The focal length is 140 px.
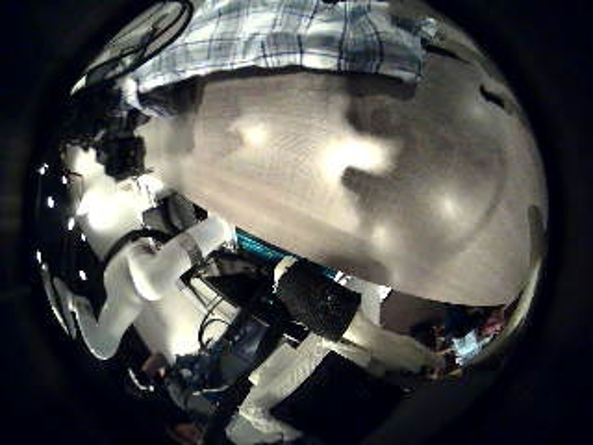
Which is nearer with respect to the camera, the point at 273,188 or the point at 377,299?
the point at 273,188

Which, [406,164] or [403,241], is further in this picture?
[403,241]

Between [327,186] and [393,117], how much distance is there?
3.94 inches

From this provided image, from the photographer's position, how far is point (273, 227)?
0.22 m

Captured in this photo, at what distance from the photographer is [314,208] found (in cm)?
17.5

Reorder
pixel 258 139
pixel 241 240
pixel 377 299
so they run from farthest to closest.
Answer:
pixel 241 240 → pixel 377 299 → pixel 258 139

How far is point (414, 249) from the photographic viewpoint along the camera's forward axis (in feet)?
0.45

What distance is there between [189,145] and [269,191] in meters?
0.21

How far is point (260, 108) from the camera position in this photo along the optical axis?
141mm

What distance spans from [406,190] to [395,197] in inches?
0.56

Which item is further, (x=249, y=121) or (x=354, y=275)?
(x=354, y=275)

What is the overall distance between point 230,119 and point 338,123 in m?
0.15

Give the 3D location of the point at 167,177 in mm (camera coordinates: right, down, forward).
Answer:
(-394, -133, 340)

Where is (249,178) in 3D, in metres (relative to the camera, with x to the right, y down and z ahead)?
(-0.063, -0.060, 0.199)

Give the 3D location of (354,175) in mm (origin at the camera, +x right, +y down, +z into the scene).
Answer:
(66, -46, 135)

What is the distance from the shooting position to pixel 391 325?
1228mm

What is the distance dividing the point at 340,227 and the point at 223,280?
1.429 ft

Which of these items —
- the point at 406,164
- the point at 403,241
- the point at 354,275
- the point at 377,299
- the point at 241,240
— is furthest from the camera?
the point at 241,240

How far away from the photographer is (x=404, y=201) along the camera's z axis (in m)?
0.12

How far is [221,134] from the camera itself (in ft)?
0.60

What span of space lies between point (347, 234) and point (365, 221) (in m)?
0.03

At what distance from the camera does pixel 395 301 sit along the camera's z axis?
1.05m

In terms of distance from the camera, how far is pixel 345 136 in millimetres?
121
